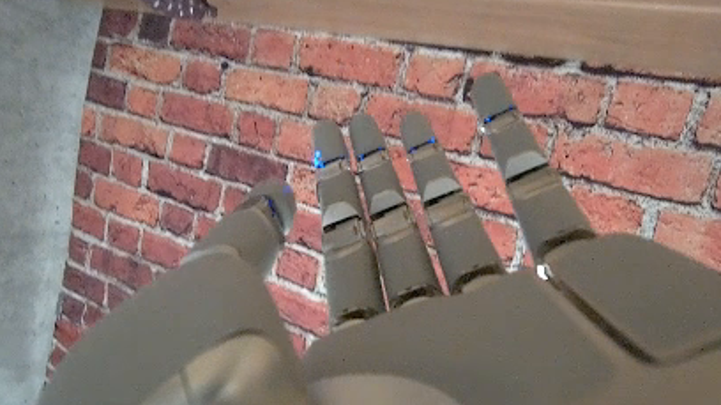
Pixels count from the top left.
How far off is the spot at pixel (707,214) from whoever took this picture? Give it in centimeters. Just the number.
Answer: 49.7
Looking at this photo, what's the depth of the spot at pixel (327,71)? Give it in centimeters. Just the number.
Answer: 66.9
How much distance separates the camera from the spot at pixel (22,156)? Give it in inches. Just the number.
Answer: 33.7
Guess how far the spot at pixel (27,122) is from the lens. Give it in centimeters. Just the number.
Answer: 85.2
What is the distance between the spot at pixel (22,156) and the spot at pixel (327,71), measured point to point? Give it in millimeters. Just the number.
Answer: 725
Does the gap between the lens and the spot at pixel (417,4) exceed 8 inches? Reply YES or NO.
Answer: YES
